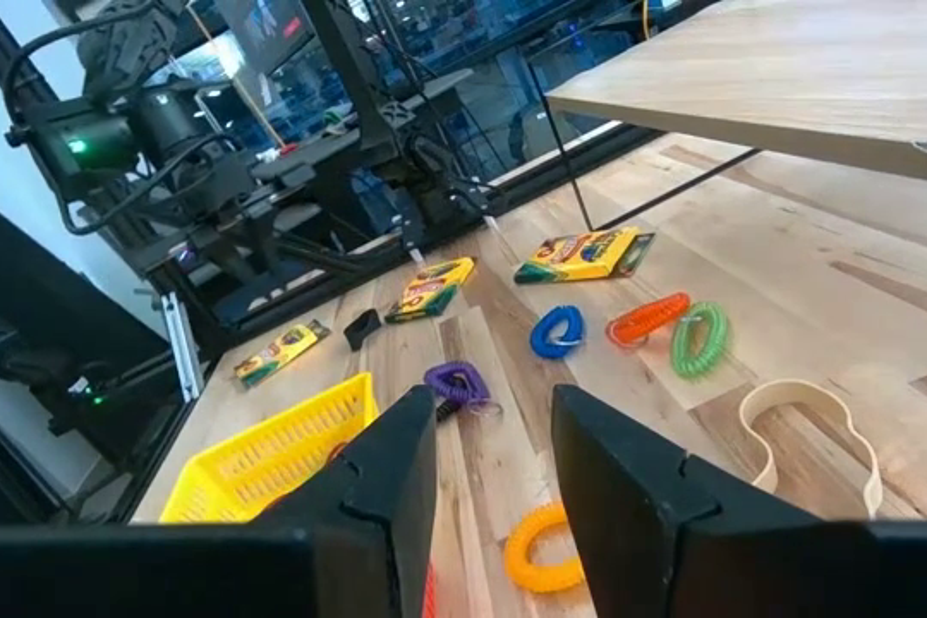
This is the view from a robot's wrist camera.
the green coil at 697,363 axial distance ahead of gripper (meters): 0.198
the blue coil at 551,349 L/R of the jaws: right
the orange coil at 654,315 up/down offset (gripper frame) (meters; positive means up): -0.080
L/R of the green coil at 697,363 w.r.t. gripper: right
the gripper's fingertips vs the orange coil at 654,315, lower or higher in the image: lower
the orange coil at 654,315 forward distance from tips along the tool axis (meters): 0.258
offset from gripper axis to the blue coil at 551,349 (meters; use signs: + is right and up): +0.058, -0.113
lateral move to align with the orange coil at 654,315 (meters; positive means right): +0.124
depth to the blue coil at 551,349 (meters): 0.406
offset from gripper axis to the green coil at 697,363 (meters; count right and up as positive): +0.131, -0.087
